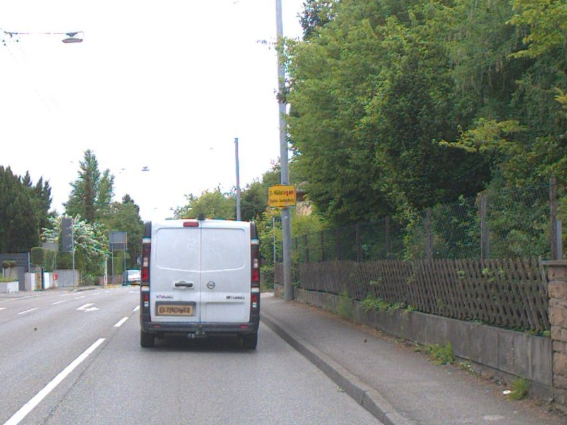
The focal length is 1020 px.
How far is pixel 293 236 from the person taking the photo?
106 feet

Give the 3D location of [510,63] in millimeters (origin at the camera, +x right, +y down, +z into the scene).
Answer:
(3083, -1932, 14201)

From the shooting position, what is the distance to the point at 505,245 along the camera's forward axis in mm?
12721

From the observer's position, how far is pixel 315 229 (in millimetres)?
28209

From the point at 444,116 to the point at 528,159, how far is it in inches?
113

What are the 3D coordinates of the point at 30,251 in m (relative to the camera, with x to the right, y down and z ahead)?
(-16.17, 2.34, 64.19)

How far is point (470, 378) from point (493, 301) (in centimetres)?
91

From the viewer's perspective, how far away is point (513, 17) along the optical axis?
1407 cm

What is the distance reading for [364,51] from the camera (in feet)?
58.5

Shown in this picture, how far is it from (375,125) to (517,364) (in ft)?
21.0

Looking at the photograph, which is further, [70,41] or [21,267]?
[21,267]

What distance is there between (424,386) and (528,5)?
4775mm

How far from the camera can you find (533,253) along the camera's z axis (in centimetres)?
1062

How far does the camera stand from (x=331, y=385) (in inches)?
457

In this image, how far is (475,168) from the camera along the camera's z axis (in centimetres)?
1559

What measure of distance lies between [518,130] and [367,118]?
11.1 feet

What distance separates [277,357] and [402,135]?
3.72m

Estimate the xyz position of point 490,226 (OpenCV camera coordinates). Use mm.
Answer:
(2494, 166, 12546)

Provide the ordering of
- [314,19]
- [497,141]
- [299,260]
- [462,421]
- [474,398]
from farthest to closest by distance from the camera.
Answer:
[299,260] > [314,19] > [497,141] > [474,398] > [462,421]

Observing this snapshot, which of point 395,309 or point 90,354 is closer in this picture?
point 90,354

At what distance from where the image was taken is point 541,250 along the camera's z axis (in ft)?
34.8

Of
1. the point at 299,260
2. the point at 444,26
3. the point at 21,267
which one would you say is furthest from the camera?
the point at 21,267

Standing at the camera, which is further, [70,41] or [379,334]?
[70,41]
